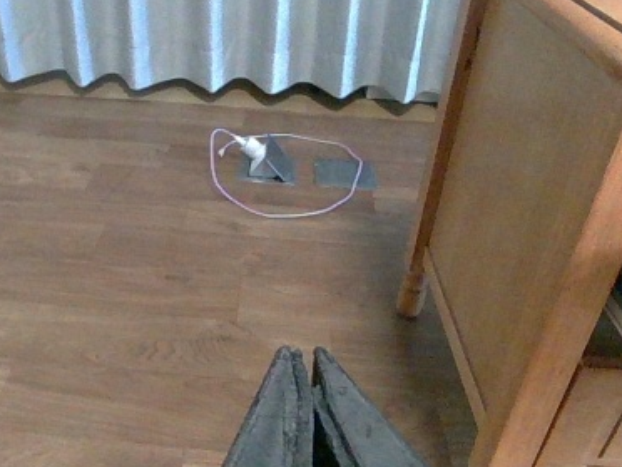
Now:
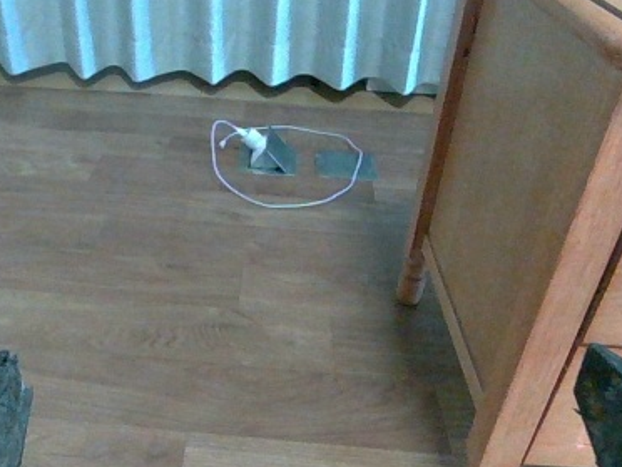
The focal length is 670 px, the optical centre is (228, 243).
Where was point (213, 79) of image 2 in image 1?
[212, 87]
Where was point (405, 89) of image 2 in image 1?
[405, 97]
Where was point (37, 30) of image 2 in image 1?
[35, 38]
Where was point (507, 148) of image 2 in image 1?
[510, 163]
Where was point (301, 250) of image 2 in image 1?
[301, 261]
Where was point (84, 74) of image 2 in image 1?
[82, 81]
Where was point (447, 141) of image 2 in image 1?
[448, 153]
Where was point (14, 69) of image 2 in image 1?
[11, 76]
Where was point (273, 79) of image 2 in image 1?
[272, 87]
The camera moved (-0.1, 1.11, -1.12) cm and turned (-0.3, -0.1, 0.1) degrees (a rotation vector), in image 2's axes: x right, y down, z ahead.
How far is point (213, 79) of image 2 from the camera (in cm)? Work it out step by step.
Same point in image 1: (212, 87)
Lens distortion: small
With the camera's turn undone = (212, 87) rotated by (0.3, 0.1, -0.1) degrees = (213, 83)
Shift in y = 83 − 79 = 4 px, too small to triangulate
Estimated depth ≈ 159.8 cm
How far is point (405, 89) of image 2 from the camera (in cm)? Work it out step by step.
Same point in image 1: (405, 97)
Lens distortion: small
With the camera's turn undone = (405, 97) rotated by (0.3, 0.1, -0.1) degrees = (406, 93)
Shift in y = 93 − 89 = 4 px, too small to triangulate
Estimated depth ≈ 154.5 cm
